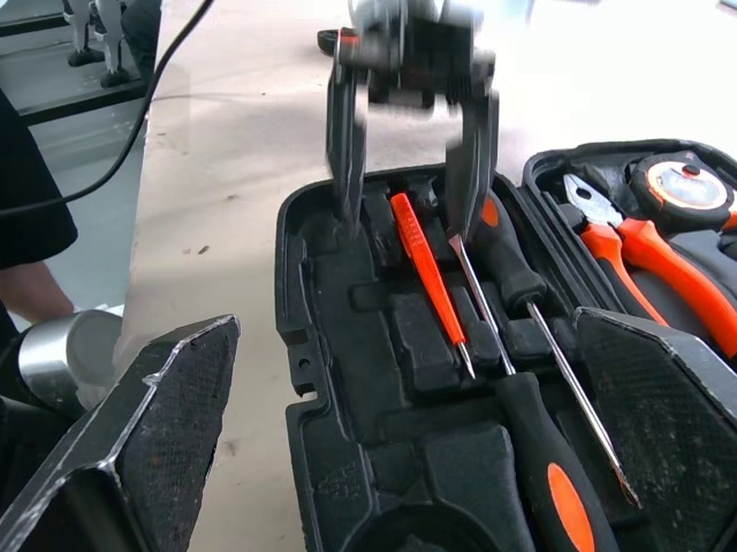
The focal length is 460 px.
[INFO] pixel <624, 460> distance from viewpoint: 3 inches
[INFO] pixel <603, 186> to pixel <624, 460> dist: 9 inches
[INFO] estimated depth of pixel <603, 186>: 10 inches
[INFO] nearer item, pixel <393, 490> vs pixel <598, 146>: pixel <393, 490>
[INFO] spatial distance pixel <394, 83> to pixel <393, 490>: 7 inches
